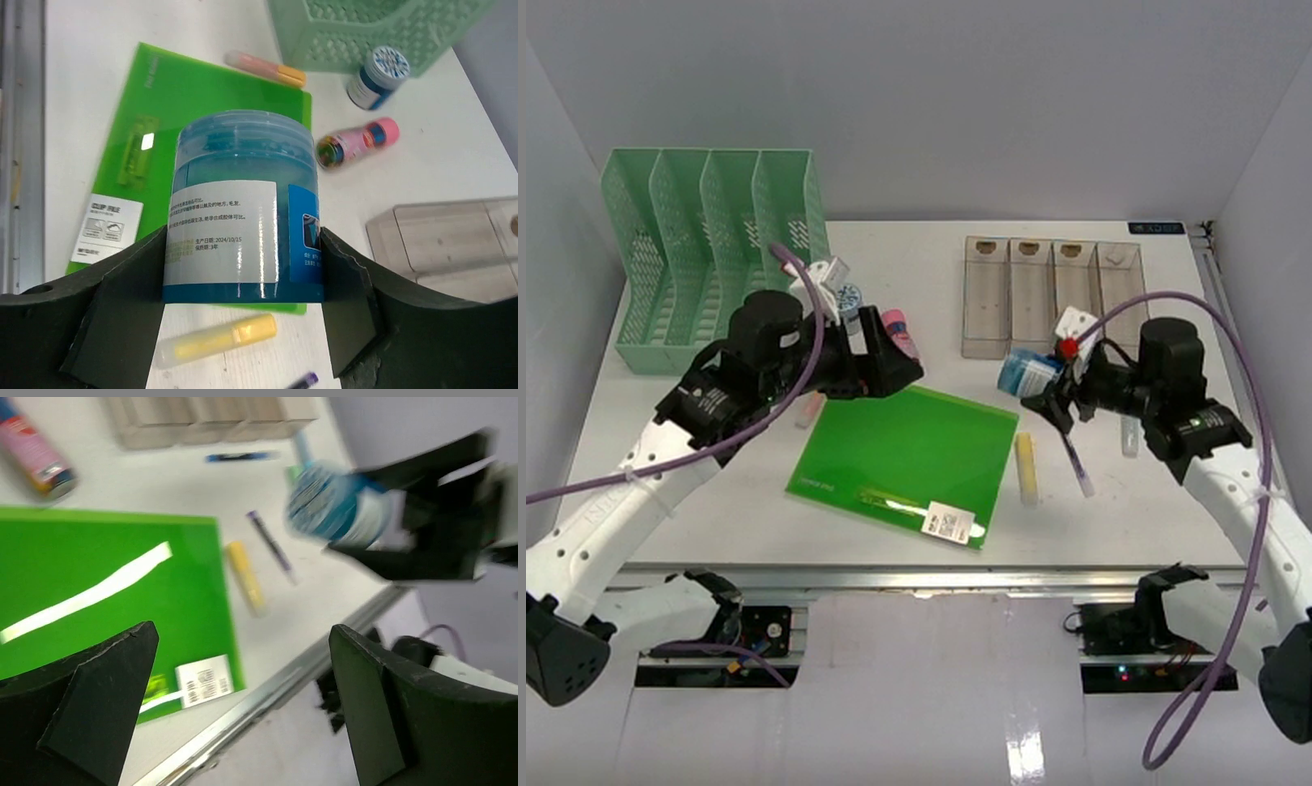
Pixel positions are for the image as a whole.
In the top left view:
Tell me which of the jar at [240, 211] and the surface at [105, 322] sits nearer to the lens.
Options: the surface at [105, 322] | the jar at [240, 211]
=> the surface at [105, 322]
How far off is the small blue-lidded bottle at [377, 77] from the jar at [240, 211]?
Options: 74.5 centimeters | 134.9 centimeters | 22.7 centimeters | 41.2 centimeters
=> 41.2 centimeters
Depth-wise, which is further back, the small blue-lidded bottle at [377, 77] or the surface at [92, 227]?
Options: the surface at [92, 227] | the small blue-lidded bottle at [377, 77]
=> the small blue-lidded bottle at [377, 77]
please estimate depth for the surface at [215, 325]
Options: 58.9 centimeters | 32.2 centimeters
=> 32.2 centimeters
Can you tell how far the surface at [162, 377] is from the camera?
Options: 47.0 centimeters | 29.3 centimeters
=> 29.3 centimeters
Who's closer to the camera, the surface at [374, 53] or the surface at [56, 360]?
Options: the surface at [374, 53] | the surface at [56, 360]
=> the surface at [56, 360]
